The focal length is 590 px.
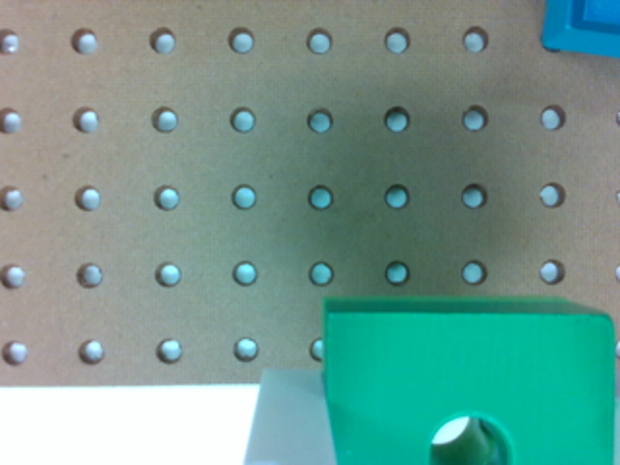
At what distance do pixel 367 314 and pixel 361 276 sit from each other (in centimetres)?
7.3

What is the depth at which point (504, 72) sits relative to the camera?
7.49 inches

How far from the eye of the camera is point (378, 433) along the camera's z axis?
0.388 feet

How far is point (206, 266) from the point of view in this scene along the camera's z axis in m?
0.19

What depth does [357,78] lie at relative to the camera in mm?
190

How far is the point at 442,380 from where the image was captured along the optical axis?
118 millimetres

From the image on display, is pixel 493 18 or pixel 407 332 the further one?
pixel 493 18

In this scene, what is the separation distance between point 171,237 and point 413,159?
0.08 meters

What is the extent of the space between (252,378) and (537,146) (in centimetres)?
11.8

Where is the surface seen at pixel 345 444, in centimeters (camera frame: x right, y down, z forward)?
(0.7, 4.2, 11.9)

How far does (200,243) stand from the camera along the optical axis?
19.1cm

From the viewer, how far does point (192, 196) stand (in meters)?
0.19

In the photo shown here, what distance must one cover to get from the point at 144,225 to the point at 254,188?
0.04 meters

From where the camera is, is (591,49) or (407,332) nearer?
(407,332)

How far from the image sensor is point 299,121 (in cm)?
19.0

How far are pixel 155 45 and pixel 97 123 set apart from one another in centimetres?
3.1

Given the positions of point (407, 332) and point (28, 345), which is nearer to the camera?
point (407, 332)

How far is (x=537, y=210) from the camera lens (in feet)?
0.63

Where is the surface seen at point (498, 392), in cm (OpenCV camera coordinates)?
(3.7, 3.2, 11.8)

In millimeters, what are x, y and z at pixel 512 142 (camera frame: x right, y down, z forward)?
(64, -29, 191)

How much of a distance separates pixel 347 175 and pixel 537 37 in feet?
0.24
